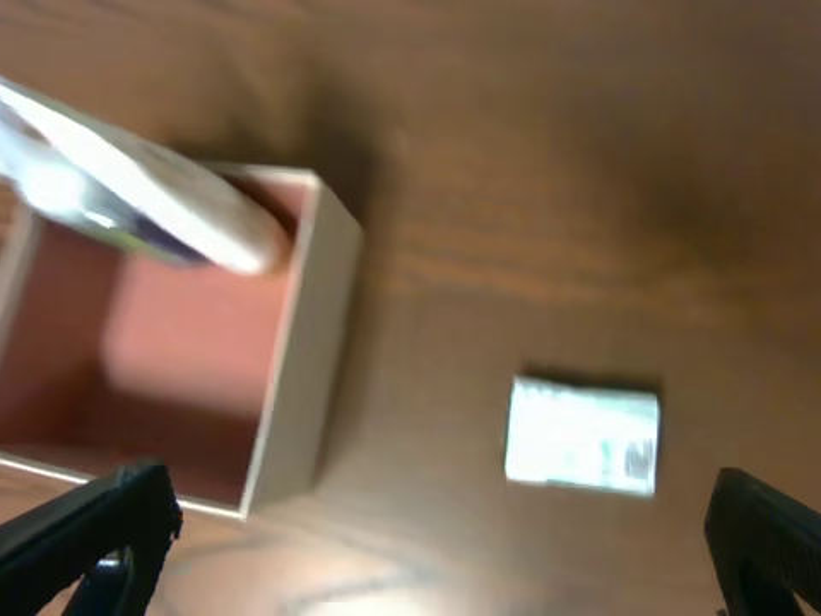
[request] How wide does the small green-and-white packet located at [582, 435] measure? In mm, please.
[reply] It's about 56 mm across.
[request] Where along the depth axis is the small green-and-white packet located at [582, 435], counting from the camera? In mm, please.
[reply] 327 mm or so.
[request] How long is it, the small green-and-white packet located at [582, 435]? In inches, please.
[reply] My estimate is 3.4 in.
